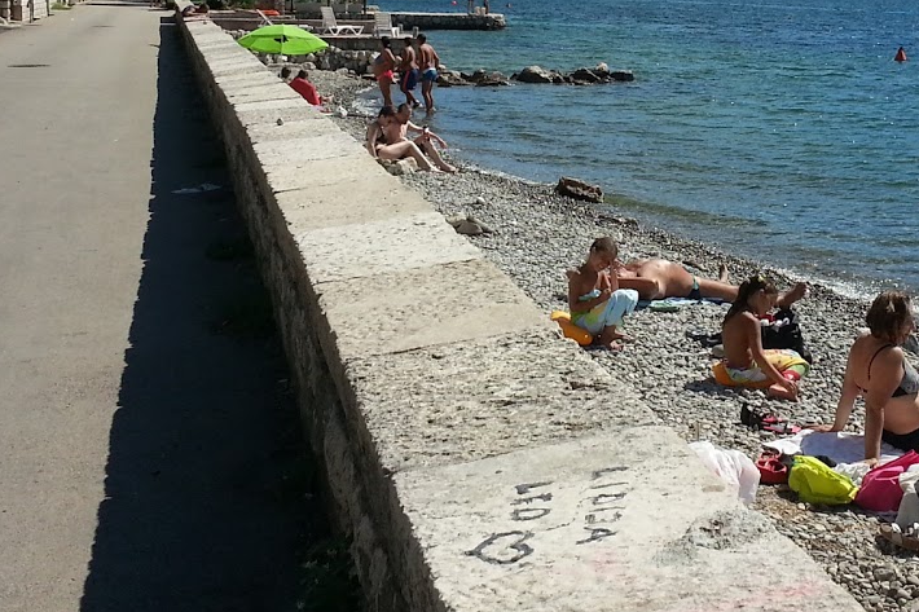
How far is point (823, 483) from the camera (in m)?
6.227
